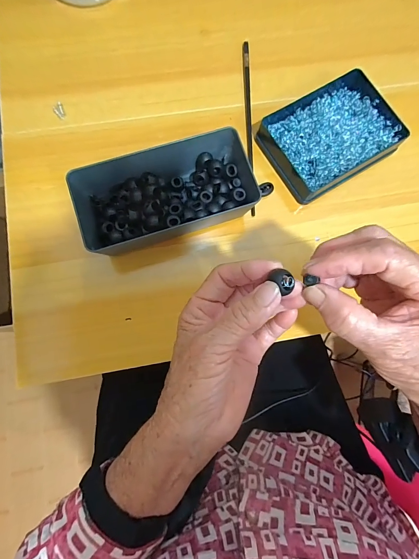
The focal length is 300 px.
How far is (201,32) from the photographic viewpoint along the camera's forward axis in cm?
40.0

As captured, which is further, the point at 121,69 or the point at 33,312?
the point at 121,69

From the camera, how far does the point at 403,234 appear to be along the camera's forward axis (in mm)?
361

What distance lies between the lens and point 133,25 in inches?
15.91

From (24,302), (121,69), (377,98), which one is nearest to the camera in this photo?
(24,302)

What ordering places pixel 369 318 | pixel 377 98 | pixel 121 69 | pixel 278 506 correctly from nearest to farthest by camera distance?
pixel 369 318 → pixel 278 506 → pixel 377 98 → pixel 121 69

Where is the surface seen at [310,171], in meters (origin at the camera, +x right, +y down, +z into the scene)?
(0.119, -0.127, 0.349)

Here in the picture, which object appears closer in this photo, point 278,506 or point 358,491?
point 278,506

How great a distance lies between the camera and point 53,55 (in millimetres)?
388

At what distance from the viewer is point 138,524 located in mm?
211

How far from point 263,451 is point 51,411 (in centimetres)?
65.2

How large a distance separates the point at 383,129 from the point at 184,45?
0.920 feet

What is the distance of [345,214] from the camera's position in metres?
0.357

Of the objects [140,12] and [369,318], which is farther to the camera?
[140,12]

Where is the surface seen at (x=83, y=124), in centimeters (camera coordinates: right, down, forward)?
(-15.5, -18.9, 36.2)

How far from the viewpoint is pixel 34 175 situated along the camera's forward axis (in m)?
0.345

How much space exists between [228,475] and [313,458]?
10.5 cm

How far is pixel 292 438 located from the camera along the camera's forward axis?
0.366 meters

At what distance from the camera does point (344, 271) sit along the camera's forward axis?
178mm

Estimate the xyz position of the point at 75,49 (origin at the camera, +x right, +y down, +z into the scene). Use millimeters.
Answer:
(-179, -307, 394)

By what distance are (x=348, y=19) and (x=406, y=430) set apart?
0.536 metres

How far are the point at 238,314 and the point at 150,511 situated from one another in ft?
0.510

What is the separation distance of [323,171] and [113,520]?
0.384m
